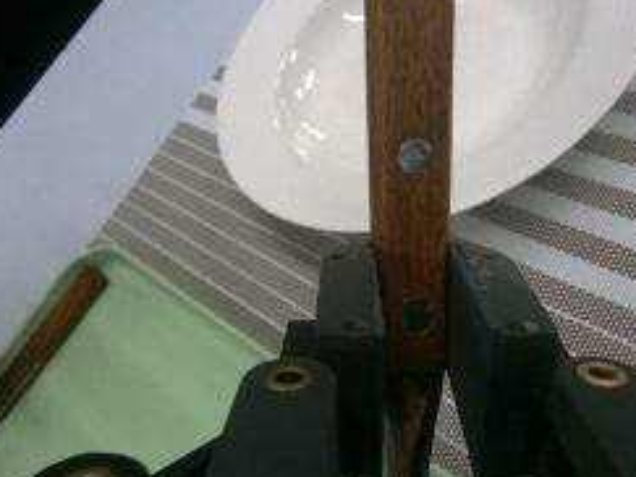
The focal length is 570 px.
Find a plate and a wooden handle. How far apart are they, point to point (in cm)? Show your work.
Plate: at (550, 51), depth ≈ 25.1 cm
Wooden handle: at (396, 179), depth ≈ 8.7 cm
Gap in the image plane ≈ 12.0 cm
Depth gap = 25.1 - 8.7 = 16.4 cm
Total distance = √(gap in the image plane² + depth gap²) = √(12.0² + 16.4²) = 20.3 cm
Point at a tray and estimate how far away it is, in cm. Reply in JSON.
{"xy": [129, 394], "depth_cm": 28.6}
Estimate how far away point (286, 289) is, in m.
0.275
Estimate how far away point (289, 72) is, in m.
0.306
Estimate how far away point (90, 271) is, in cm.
32.2
